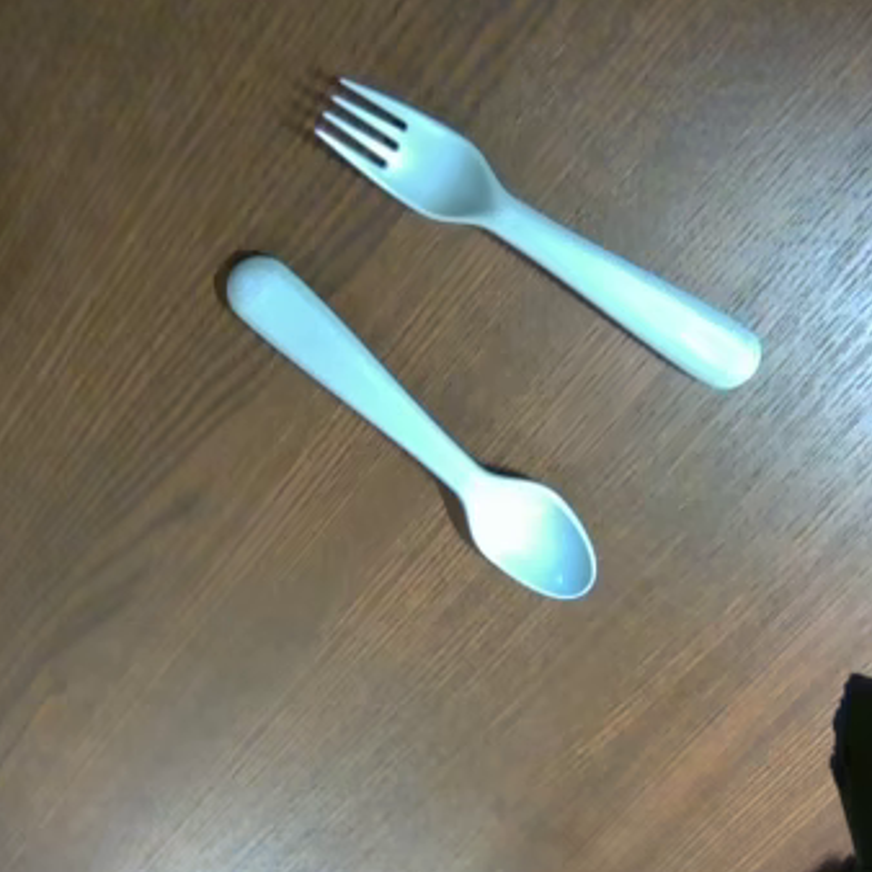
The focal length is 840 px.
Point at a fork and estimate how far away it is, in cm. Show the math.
Location: (411, 153)
Edge pixels: (330, 107), (757, 364)
Apparent size = sqrt((757 - 330)^2 + (364 - 107)^2) = 498 px
Actual size ≈ 15.8 cm
Depth = focal length * actual size / apparent size = 840 * 15.8 / 498 = 26.7 cm
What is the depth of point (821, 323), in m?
0.276
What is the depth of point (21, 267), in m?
0.265
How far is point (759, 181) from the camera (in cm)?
26.0
